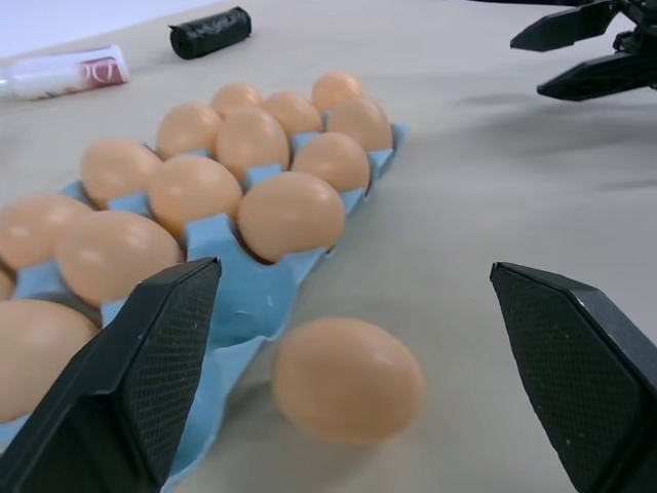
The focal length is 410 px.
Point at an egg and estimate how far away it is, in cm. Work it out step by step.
Location: (348, 379)
Edge pixels: (272, 370), (423, 391)
Apparent size = sqrt((423 - 272)^2 + (391 - 370)^2) = 152 px
Actual size ≈ 4.9 cm
Distance from the camera = focal length * actual size / apparent size = 410 * 4.9 / 152 = 13.2 cm
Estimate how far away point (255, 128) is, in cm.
22.9
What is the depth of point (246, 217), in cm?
18.1
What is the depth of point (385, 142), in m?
0.24
